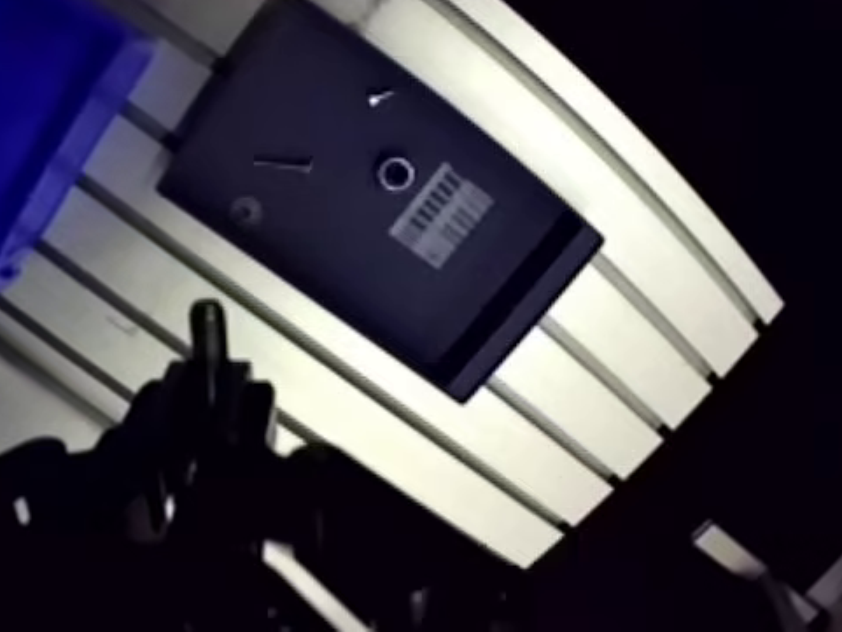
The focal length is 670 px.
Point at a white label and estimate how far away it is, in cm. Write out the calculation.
Location: (433, 226)
Endpoints: (413, 251), (468, 183)
Size in the image = sqrt((468 - 413)^2 + (251 - 183)^2) = 87 px
Real size ≈ 4.9 cm
Distance = focal length * real size / size in the image = 670 * 4.9 / 87 = 37.7 cm
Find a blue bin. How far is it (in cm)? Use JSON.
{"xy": [25, 63], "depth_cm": 33.5}
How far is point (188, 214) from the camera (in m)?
0.34
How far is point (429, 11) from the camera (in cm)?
32.8
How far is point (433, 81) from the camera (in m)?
0.34
